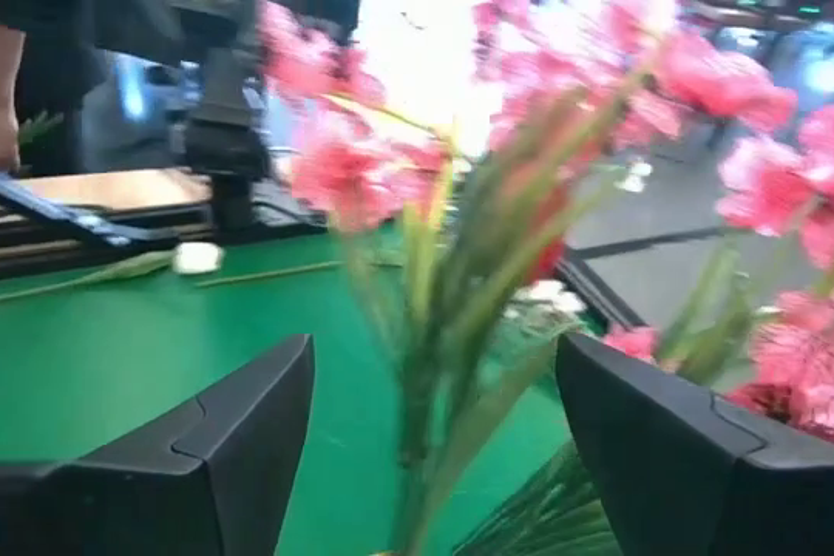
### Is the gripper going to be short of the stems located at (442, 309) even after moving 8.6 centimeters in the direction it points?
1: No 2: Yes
1: No

